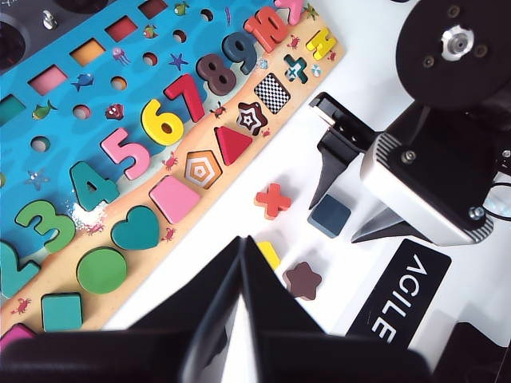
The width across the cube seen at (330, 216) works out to 30 mm.
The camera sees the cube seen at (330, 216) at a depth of 325 mm.
